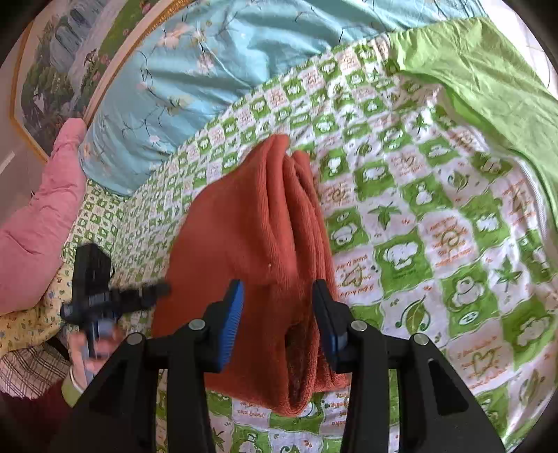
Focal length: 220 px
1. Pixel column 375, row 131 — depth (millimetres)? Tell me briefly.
Pixel column 375, row 131 appears at a camera distance of 223mm.
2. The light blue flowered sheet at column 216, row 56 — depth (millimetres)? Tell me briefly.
The light blue flowered sheet at column 216, row 56 appears at a camera distance of 323mm.
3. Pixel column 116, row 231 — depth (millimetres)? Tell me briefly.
Pixel column 116, row 231 appears at a camera distance of 670mm.
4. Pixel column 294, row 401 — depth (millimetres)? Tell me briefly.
Pixel column 294, row 401 appears at a camera distance of 97mm.
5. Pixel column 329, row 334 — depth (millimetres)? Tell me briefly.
Pixel column 329, row 334 appears at a camera distance of 75mm.
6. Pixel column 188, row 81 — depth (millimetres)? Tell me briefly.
Pixel column 188, row 81 appears at a camera distance of 369mm.
